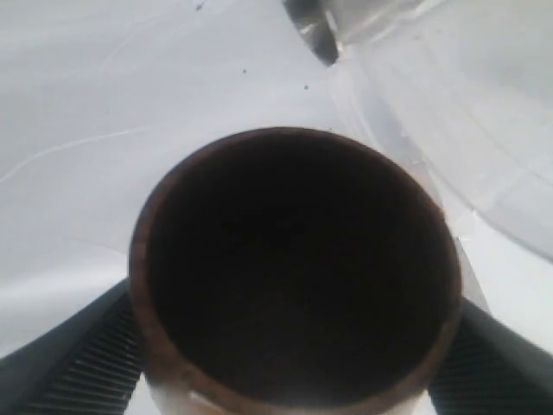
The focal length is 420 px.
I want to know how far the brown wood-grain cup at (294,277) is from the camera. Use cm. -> 14.4 centimetres
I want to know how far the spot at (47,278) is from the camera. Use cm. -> 59.9 centimetres
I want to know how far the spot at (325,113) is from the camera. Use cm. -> 60.2 centimetres
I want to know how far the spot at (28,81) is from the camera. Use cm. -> 53.2 centimetres
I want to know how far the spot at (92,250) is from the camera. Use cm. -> 59.9 centimetres
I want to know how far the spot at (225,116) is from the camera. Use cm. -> 57.7 centimetres
